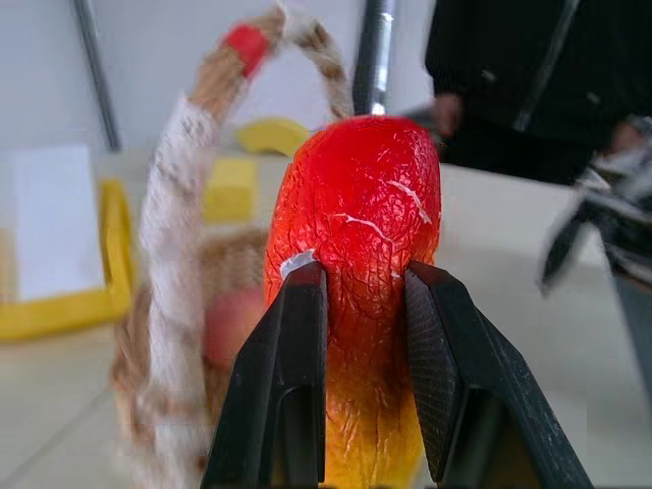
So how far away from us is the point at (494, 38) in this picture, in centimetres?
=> 88.9
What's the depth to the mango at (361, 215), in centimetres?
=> 9.4
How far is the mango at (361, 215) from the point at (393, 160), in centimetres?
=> 1.7
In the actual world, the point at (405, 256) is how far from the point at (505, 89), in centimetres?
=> 97.2
